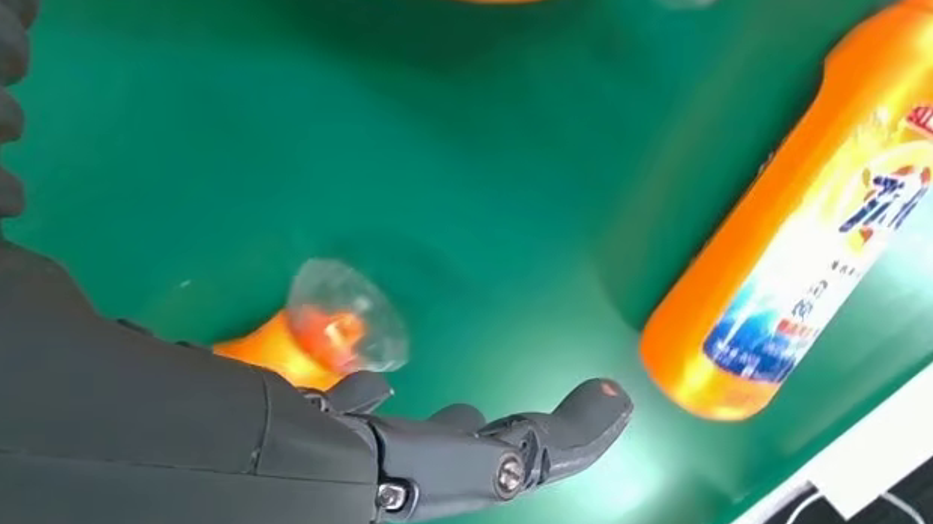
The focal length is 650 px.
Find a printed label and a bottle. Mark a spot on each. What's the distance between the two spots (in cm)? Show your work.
Printed label: pixel (890, 161), depth ≈ 33.4 cm
Bottle: pixel (915, 67), depth ≈ 31.6 cm
Offset in the image plane ≈ 4.4 cm
Depth offset = 33.4 − 31.6 = 1.8 cm
Straight-line distance = √(offset in the image plane² + depth offset²) = √(4.4² + 1.8²) = 4.8 cm
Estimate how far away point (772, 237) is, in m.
0.364
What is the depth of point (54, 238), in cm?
28.3
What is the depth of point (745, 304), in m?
0.375
